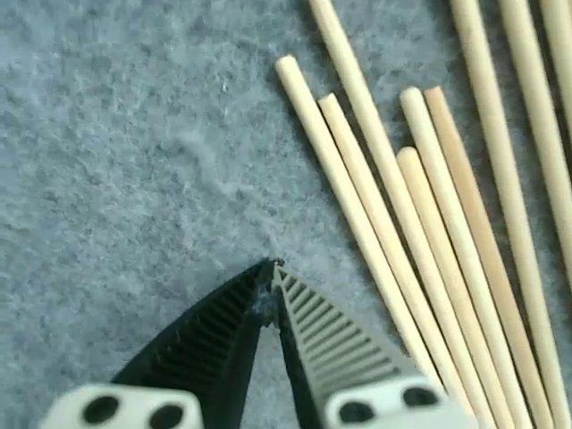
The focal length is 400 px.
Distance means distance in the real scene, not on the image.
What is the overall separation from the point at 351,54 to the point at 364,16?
1.0cm

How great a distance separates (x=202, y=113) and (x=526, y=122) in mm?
91

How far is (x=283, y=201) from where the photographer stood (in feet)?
0.397

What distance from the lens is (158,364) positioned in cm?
8.6

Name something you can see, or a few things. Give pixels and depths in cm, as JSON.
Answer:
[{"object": "chopsticks", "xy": [393, 206], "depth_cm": 12.0}]

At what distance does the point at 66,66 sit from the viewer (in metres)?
0.109

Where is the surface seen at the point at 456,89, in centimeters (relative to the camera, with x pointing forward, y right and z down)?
(11.2, 4.7, -3.5)

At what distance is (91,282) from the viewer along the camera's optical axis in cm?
12.8

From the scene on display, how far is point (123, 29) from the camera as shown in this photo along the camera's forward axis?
10.7 cm

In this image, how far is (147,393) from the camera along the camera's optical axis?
75 mm

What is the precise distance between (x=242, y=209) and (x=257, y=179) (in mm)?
10

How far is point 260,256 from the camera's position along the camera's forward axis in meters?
0.126

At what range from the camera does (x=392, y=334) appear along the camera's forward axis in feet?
0.445

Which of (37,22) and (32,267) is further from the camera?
(32,267)

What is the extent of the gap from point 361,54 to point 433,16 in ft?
0.067

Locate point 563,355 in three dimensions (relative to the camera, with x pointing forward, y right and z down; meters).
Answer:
(0.138, 0.095, 0.047)
